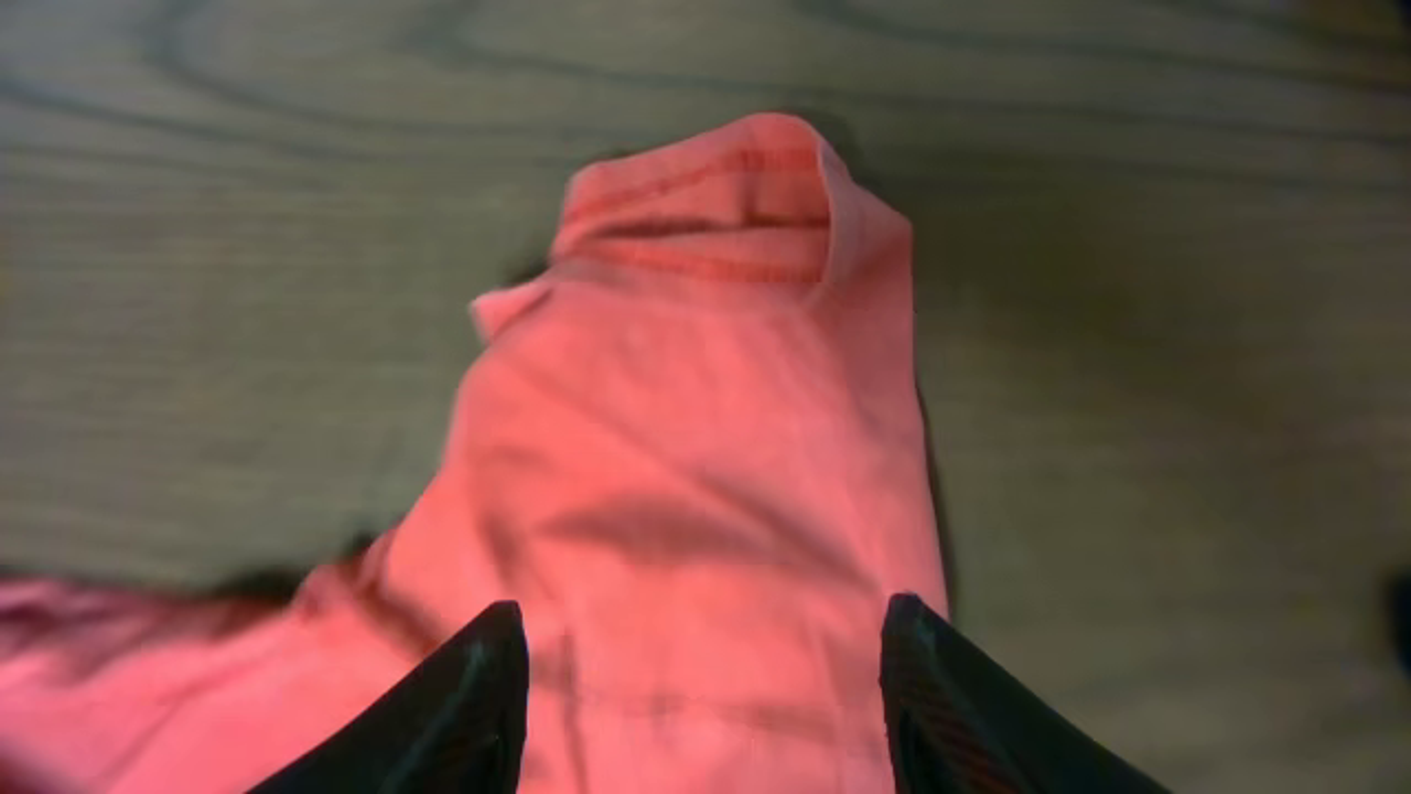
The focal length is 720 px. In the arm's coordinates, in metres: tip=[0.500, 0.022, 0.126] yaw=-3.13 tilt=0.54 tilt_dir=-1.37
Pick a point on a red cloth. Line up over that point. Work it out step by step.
Red cloth: pixel (677, 495)
Spot straight below the gripper: (746, 548)
Error right in the image ≈ -0.022 m
Error up in the image ≈ 0.016 m
Image right, in the arm's axes = (cos(yaw), sin(yaw)) = (cos(-3.13), sin(-3.13)) = (-1.000, -0.012)
Image up, in the arm's axes = (-sin(yaw), cos(yaw)) = (0.012, -1.000)
Move = error right · image right + error up · image up = -0.022 · (-1.000, -0.012) + 0.016 · (0.012, -1.000) = (0.022, -0.016) m
Target = tip + move = (0.500, 0.022) + (0.022, -0.016) = (0.522, 0.006) m
Length of the move = √(0.022² + (-0.016)²) = 0.027 m
Lined up before moving (within 0.02 m)? 0.027 ≥ 0.02, so no
